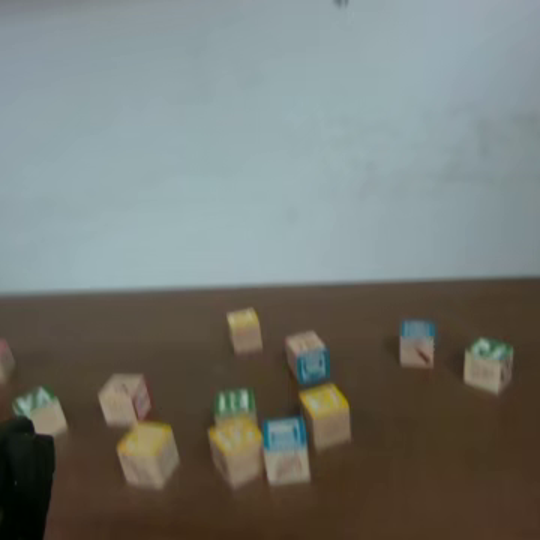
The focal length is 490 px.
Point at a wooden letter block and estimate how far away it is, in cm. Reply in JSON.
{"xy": [486, 375], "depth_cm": 42.0}
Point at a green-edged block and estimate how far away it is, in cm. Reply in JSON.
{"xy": [39, 398], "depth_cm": 42.2}
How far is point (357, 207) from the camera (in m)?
0.623
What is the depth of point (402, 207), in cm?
61.5
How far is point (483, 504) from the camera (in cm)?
31.3
